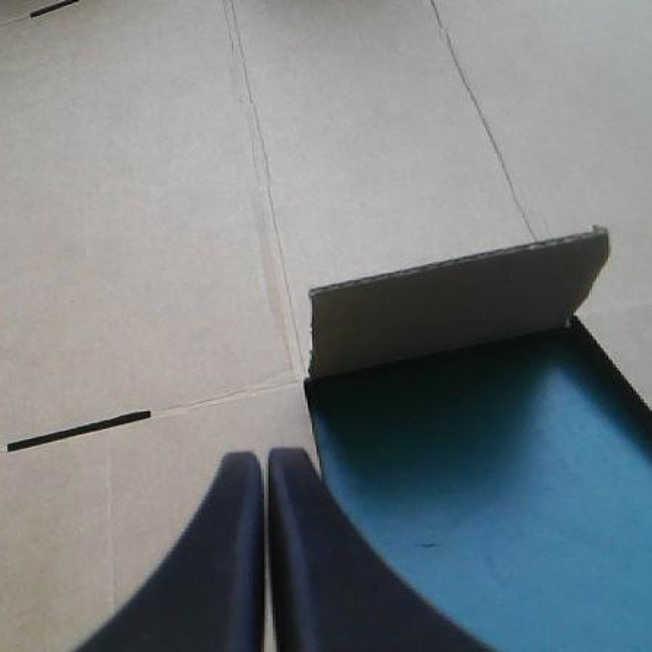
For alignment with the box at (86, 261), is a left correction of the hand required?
Yes.

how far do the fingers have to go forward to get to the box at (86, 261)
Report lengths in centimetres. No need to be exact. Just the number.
22

